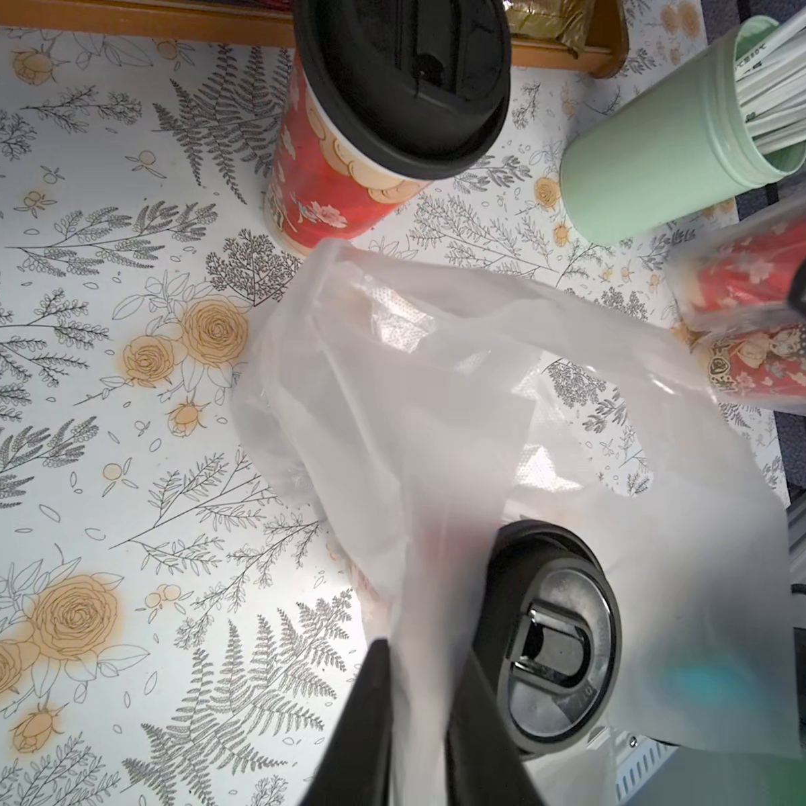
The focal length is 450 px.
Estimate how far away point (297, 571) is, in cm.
31.1
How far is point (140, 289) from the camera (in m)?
0.27
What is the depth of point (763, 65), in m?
0.34
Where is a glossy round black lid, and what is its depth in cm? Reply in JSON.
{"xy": [403, 62], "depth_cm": 15.2}
